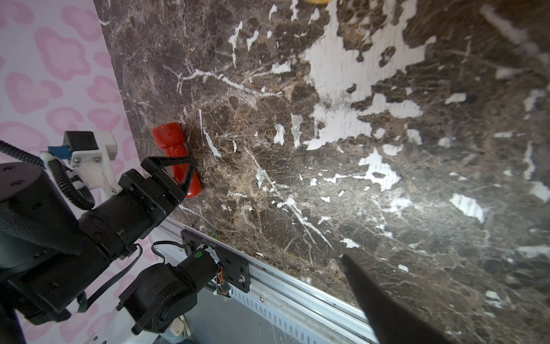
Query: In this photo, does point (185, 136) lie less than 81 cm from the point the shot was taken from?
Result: yes
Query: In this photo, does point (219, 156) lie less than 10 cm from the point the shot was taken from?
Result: no
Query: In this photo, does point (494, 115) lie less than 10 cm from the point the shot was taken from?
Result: no
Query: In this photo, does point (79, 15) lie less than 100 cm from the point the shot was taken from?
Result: yes
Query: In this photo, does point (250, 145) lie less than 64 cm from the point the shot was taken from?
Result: yes
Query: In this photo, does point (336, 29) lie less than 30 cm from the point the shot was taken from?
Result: yes
